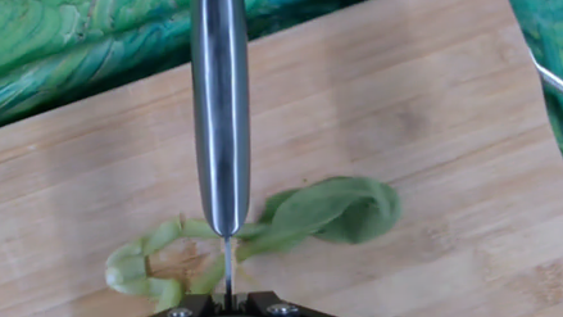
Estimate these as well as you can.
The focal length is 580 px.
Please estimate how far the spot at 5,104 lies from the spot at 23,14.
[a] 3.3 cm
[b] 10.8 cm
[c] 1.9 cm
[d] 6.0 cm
[d] 6.0 cm
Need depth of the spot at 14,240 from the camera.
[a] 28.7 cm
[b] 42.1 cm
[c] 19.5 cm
[a] 28.7 cm
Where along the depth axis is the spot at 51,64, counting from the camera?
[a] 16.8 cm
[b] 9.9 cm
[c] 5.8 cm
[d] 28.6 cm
[d] 28.6 cm
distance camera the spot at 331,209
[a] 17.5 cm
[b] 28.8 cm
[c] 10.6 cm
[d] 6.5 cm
[b] 28.8 cm
